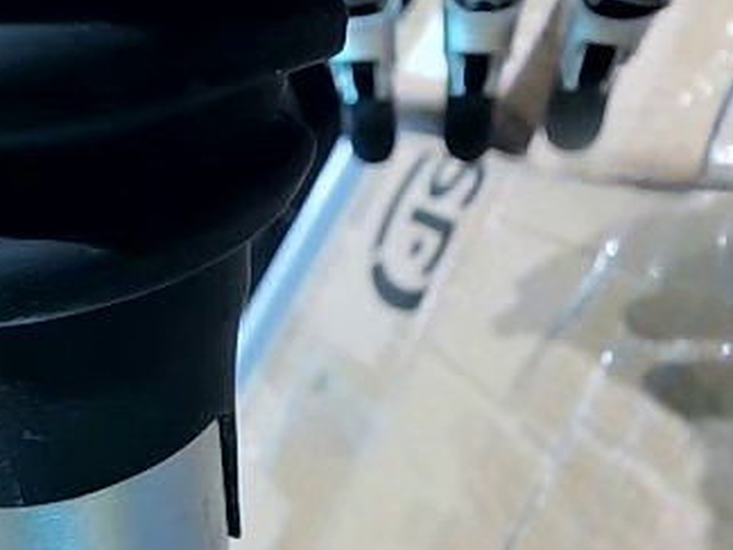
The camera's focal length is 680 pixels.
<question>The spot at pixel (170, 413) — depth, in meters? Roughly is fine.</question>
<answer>0.06 m or so.</answer>
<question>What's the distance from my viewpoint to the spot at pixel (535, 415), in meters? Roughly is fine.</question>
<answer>0.21 m, roughly.</answer>
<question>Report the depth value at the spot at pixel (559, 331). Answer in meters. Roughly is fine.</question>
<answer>Roughly 0.21 m from the viewpoint.</answer>
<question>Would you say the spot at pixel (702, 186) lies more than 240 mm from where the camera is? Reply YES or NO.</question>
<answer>NO</answer>
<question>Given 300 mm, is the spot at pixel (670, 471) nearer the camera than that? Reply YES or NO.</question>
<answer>YES</answer>
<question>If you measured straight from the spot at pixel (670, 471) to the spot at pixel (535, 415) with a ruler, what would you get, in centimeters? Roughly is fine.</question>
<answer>Approximately 5 cm.</answer>
